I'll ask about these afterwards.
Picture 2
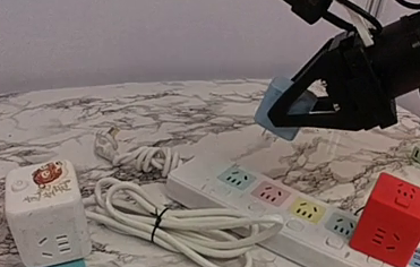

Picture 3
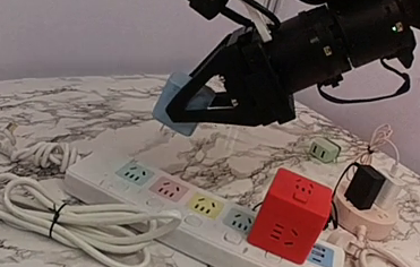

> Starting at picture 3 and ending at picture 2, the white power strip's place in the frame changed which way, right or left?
Right
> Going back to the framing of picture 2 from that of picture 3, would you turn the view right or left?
Left
